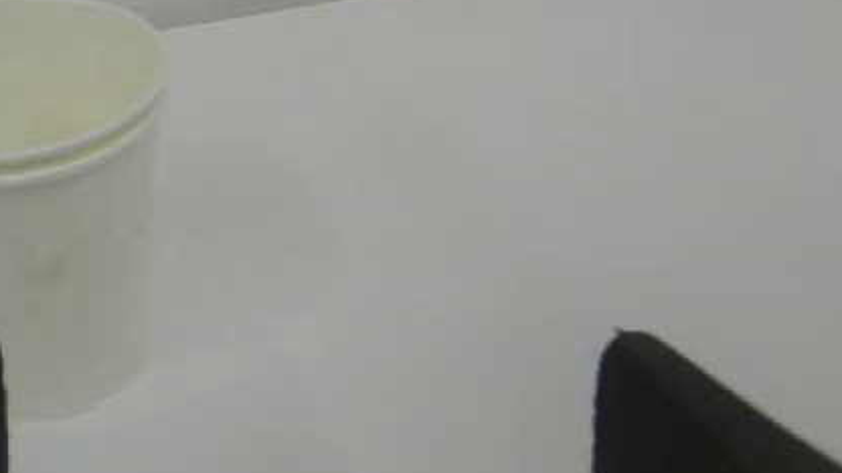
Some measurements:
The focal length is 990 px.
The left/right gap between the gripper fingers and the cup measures 2.3in to the left.
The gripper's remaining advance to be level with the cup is 3.2in.
